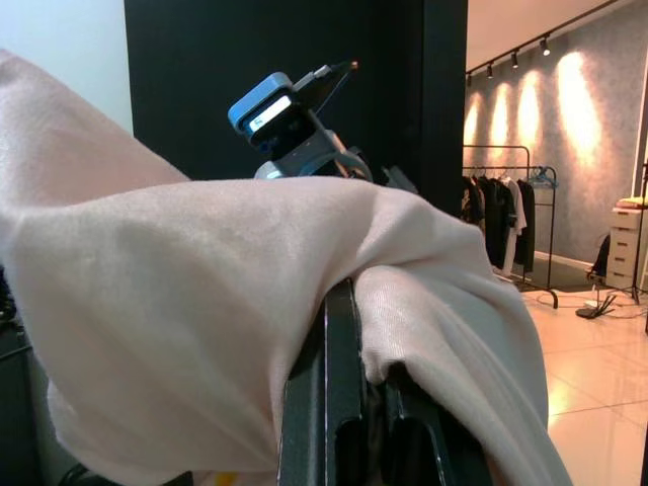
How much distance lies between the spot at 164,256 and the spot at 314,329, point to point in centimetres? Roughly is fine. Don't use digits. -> Three centimetres.
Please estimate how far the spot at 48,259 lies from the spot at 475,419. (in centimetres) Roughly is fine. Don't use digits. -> Eight centimetres.
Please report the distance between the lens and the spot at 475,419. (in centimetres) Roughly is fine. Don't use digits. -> Seven centimetres.
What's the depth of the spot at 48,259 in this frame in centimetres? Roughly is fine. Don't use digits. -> Seven centimetres.
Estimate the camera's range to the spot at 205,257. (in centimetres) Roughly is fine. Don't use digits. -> Eight centimetres.
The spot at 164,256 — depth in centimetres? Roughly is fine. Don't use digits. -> Seven centimetres.
